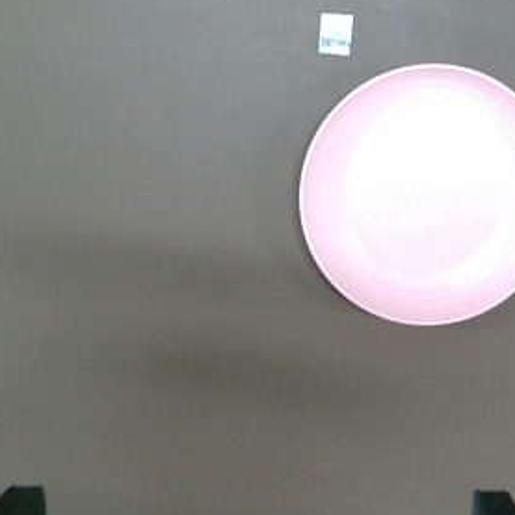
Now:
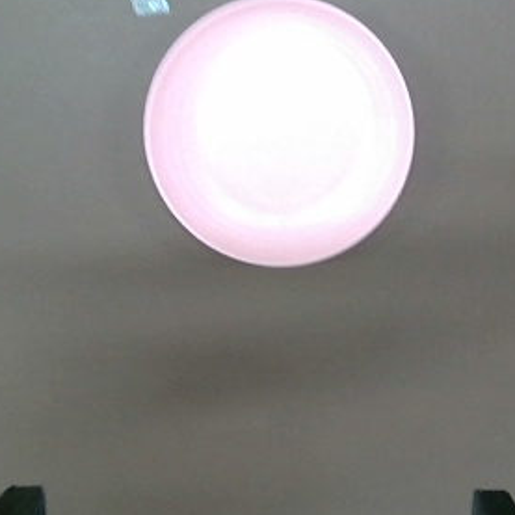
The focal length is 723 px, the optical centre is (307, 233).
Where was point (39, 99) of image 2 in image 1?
[207, 108]
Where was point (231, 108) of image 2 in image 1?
[385, 160]
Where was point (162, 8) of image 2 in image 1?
[344, 50]
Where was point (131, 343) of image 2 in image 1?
[228, 359]
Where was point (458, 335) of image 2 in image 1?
out of view
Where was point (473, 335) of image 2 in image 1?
out of view
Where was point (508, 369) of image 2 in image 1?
out of view
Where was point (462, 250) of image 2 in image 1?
out of view
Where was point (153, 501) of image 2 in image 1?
out of view
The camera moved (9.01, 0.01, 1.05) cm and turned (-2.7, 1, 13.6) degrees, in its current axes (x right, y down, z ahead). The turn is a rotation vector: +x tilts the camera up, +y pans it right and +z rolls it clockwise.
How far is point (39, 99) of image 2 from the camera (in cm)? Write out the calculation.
In image 1: (207, 108)
Lens distortion: small
With the camera's turn undone = (207, 108) rotated by (2.7, -1, -13.6) degrees = (162, 101)
Disparity in x = 162 - 39 = 123 px
Pixels from centre = 162 - 307 = -145 px
Depth = (focal length · move right - pixels from centre · move ahead) / disparity = (723 · 9.01 - (-145) · 1.05) / 123 = (6514.23 - (-152.25)) / 123 = 6666.48 / 123 = 54.2 cm
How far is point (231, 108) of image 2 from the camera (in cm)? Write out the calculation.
In image 1: (385, 160)
Lens distortion: small
With the camera's turn undone = (385, 160) rotated by (2.7, -1, -13.6) degrees = (349, 111)
Disparity in x = 349 - 231 = 118 px
Pixels from centre = 349 - 307 = 42 px
Depth = (focal length · move right - pixels from centre · move ahead) / disparity = (723 · 9.01 - 42 · 1.05) / 118 = (6514.23 - 44.1) / 118 = 6470.13 / 118 = 54.8 cm
